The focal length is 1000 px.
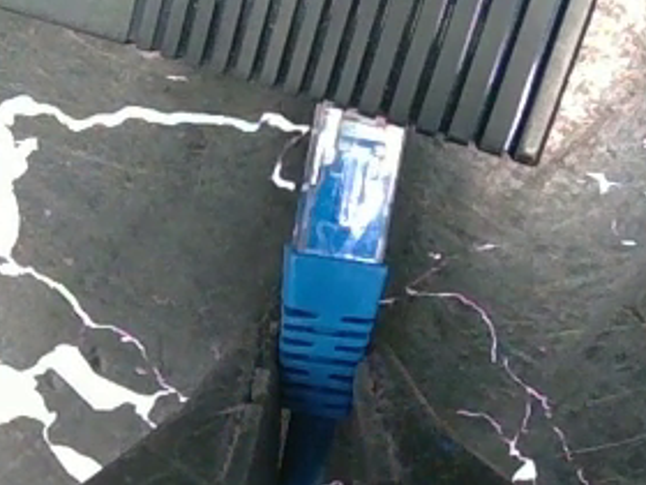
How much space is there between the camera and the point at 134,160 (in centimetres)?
14.7

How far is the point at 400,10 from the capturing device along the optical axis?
0.376 ft

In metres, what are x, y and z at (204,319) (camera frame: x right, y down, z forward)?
(-0.018, 0.012, 0.154)

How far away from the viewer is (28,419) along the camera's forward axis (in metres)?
0.161

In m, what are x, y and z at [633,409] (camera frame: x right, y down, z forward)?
(0.049, 0.026, 0.156)

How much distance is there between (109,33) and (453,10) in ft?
0.132

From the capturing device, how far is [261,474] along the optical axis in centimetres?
10.9

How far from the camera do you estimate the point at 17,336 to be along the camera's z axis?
0.514ft

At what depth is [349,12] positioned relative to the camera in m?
0.116

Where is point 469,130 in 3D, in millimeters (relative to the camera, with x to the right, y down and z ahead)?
(18, -14, 121)

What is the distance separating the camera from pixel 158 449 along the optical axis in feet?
0.330

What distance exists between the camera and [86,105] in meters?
0.145

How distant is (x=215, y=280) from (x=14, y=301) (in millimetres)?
32

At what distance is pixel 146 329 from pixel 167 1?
5.8 centimetres

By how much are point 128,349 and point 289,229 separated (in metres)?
0.032

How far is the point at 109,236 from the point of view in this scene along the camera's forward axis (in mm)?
151
